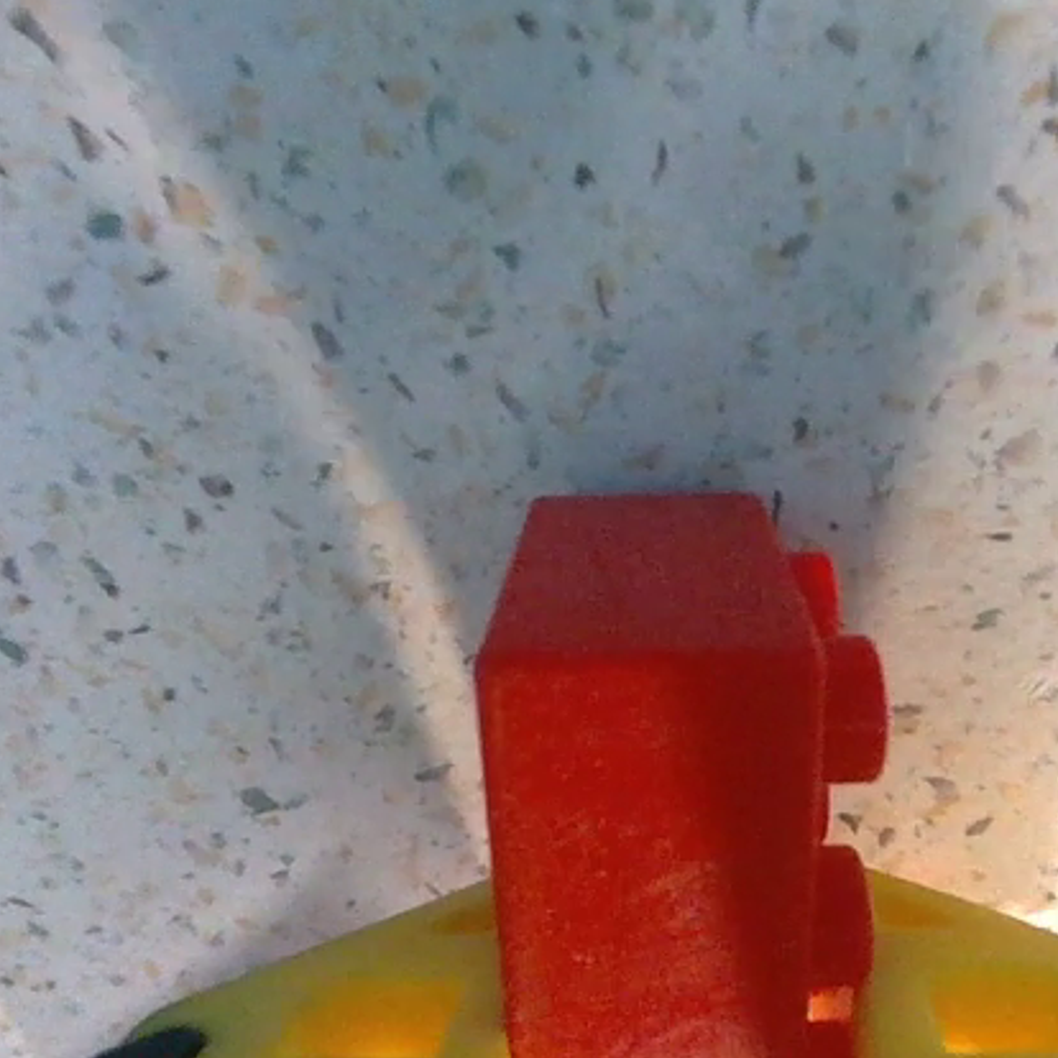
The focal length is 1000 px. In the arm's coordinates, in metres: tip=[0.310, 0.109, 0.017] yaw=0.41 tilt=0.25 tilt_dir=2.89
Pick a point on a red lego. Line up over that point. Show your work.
Red lego: pixel (678, 696)
Where the gripper would land: (688, 923)
Error right in the picture ~ 0.004 m
Error up in the picture ~ 0.035 m
Picture right, in the arm's axes = (cos(yaw), sin(yaw)) = (cos(0.41), sin(0.41)) = (0.917, 0.399)
Picture up, in the arm's axes = (-sin(yaw), cos(yaw)) = (-0.399, 0.917)
Move = error right * picture right + error up * picture up = 0.004 * (0.917, 0.399) + 0.035 * (-0.399, 0.917) = (-0.010, 0.034) m
New position = tip + move = (0.310, 0.109) + (-0.010, 0.034) = (0.300, 0.143) m
Distance to move = sqrt((-0.010)**2 + 0.034**2) = 0.035 m
Lined up to begin with (within 0.02 m)? 0.035 >= 0.02, so no
